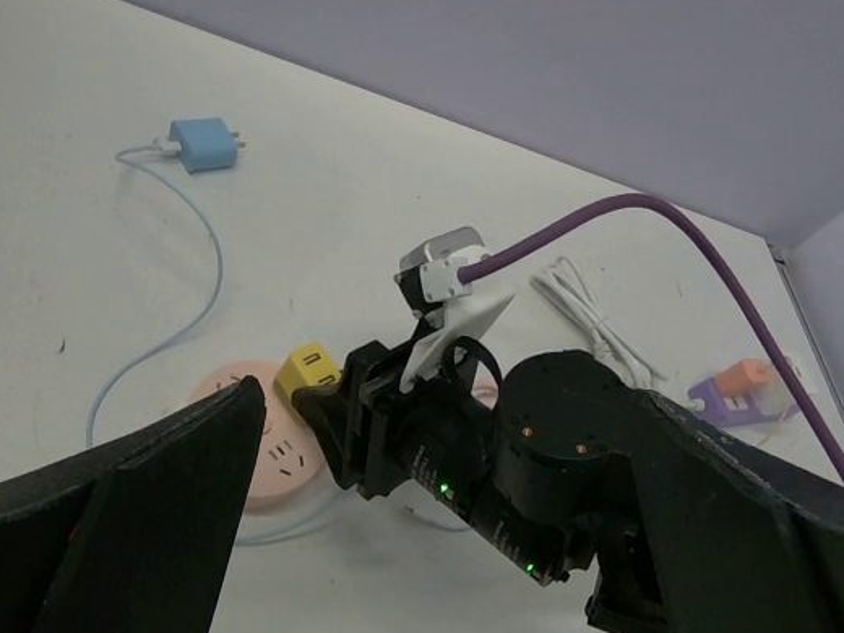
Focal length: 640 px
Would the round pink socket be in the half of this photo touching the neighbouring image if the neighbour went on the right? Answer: No
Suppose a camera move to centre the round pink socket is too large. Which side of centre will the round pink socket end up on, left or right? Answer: Right
